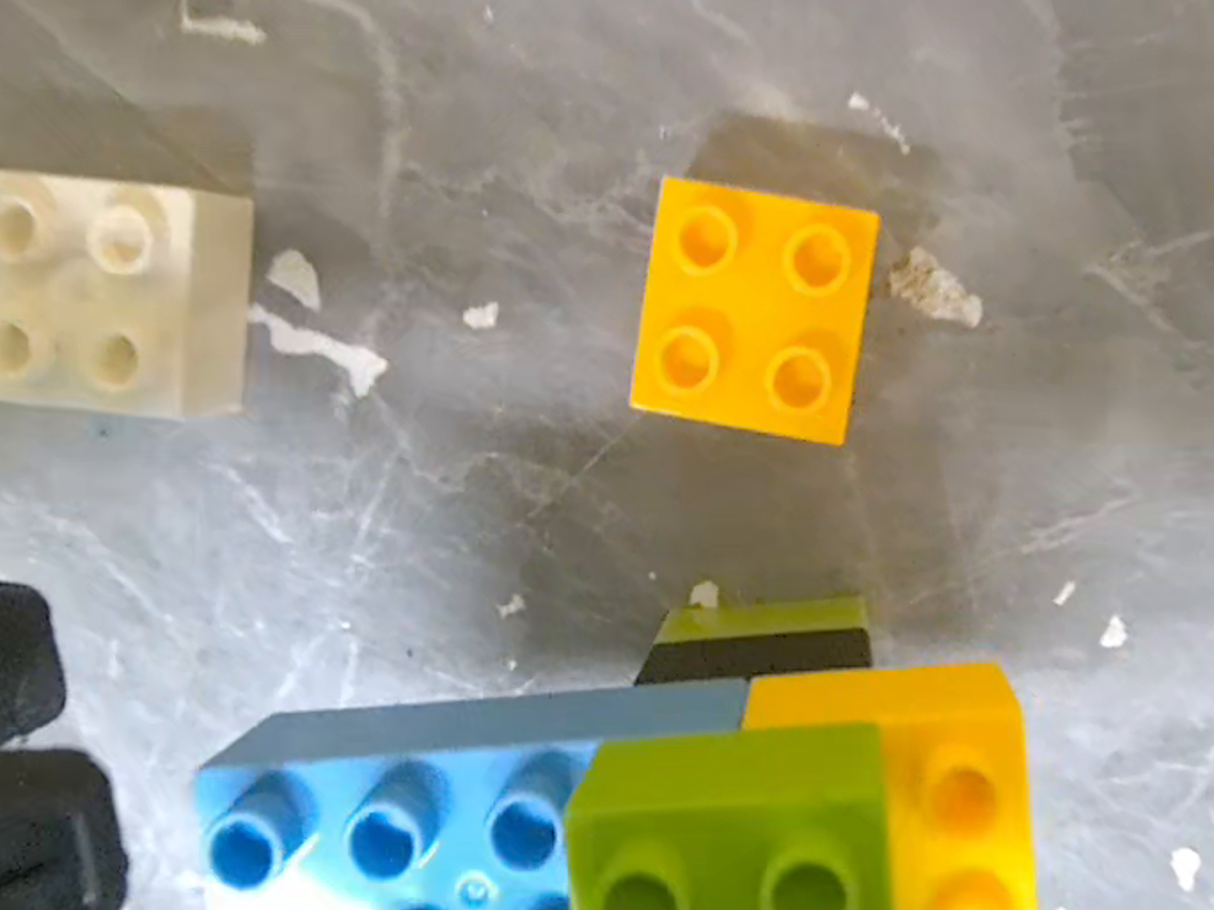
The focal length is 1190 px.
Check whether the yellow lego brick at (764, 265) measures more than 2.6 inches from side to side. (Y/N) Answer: N.
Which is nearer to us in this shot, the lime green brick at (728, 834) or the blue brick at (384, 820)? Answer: The lime green brick.
